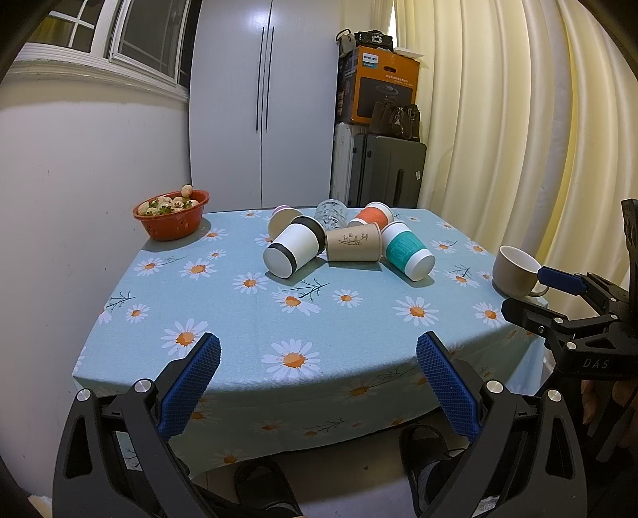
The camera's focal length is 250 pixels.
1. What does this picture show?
It shows robot grippers with blue pads in front of a cloth-covered table that holds several cups and a reddish-brown bowl.
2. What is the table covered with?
It is covered with a light blue cloth printed with daisies.
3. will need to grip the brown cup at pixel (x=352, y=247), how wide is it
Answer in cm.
around 6.0cm
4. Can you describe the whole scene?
A group of cups lies on a table in a room, with a filled bowl toward the left and a mug toward the right. Black grippers with blue pads reach in from the near side and the right. Behind the table are a tall pale cabinet, a stack of luggage and boxes, and cream curtains.
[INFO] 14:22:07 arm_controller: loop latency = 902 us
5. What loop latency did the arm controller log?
The logged loop latency was 902 us.
